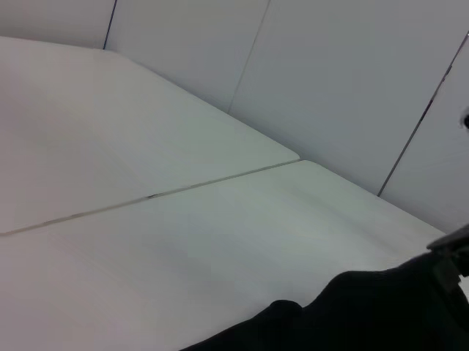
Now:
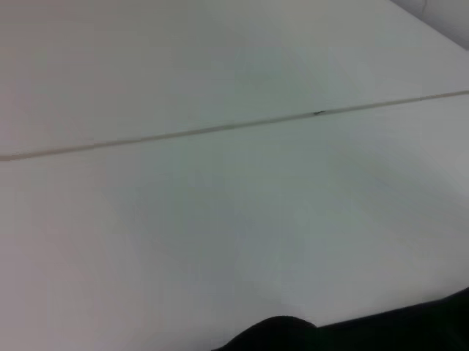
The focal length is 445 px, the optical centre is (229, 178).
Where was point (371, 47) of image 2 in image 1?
[191, 140]
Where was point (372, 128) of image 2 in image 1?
[195, 203]
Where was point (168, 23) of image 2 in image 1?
[10, 135]
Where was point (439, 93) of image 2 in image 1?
[245, 171]
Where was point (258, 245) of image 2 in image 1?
[109, 304]
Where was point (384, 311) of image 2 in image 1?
[209, 335]
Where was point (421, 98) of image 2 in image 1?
[232, 176]
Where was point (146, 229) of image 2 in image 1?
[11, 306]
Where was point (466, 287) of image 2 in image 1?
[268, 309]
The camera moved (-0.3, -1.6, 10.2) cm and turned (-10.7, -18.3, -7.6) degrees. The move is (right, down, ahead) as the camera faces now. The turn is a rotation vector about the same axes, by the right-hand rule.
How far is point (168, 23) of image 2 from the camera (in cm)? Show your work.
Same point in image 1: (10, 135)
Lens distortion: small
Without the rotation = (10, 135) rotated by (10.7, 18.3, 7.6) degrees = (174, 38)
Disparity in y = 38 - 23 = 15 px
Pixels from centre = 38 - 178 = -140 px
Depth = (focal length * move down - pixels from centre * move ahead) / disparity = (445 * (-1.6) - (-140) * 10.2) / 15 = (-712 - (-1428)) / 15 = 716 / 15 = 47.7 cm
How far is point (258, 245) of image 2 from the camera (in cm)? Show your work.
Same point in image 1: (109, 304)
Lens distortion: small
Without the rotation = (109, 304) rotated by (10.7, 18.3, 7.6) degrees = (246, 208)
Disparity in y = 208 - 245 = -37 px
Pixels from centre = 208 - 178 = 30 px
Depth = (focal length * move down - pixels from centre * move ahead) / disparity = (445 * (-1.6) - 30 * 10.2) / (-37) = (-712 - 306) / (-37) = -1018 / (-37) = 27.5 cm
